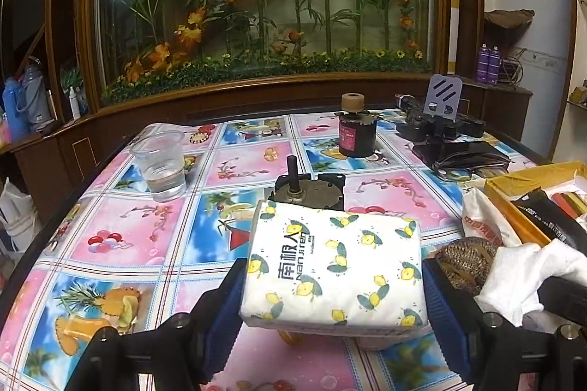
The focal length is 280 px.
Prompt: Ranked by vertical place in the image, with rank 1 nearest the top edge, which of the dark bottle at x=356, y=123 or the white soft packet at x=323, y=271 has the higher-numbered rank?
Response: the white soft packet

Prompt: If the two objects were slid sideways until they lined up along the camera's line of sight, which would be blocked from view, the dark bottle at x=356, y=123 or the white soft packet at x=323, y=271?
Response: the dark bottle

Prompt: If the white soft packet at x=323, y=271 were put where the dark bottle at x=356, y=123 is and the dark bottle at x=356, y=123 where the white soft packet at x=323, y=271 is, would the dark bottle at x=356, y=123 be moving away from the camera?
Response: no

